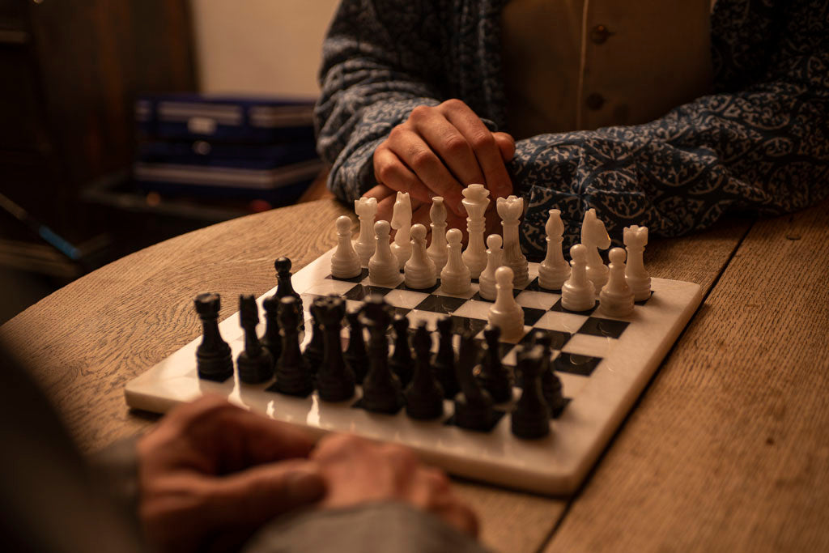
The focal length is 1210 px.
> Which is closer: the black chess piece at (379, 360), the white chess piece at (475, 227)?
The black chess piece
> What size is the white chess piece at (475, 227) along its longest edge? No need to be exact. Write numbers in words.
Eighty millimetres
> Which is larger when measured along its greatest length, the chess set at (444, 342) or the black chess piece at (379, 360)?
The chess set
